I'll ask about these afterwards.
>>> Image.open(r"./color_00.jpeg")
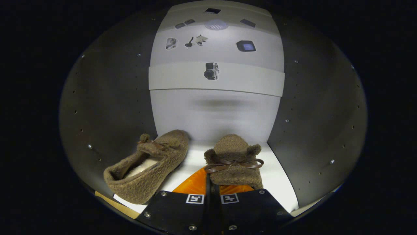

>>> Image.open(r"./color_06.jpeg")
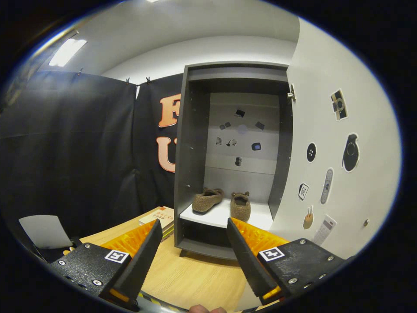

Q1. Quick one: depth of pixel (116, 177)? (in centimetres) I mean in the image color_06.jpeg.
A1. 96.1

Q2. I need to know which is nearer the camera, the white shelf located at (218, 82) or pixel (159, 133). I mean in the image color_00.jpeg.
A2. white shelf located at (218, 82)

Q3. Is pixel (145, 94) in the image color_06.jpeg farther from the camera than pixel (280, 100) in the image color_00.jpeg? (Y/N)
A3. Y

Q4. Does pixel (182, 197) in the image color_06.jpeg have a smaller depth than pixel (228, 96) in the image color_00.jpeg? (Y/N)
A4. N

